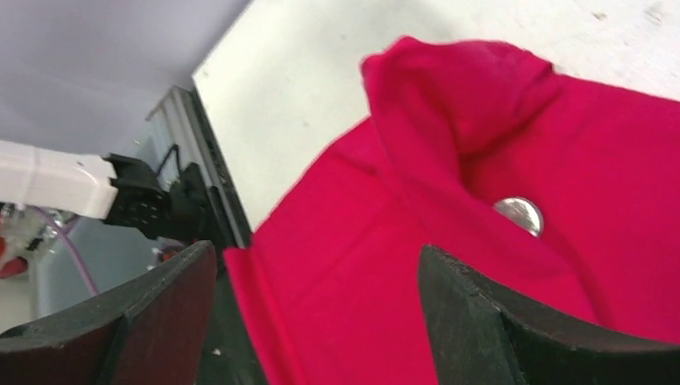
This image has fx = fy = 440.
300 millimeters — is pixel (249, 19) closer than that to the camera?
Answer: No
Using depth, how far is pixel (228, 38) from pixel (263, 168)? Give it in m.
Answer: 0.27 meters
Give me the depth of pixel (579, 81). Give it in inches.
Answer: 14 inches
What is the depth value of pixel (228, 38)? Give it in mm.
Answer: 716 millimeters
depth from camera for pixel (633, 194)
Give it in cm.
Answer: 32 centimeters
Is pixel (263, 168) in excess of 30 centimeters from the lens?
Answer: Yes
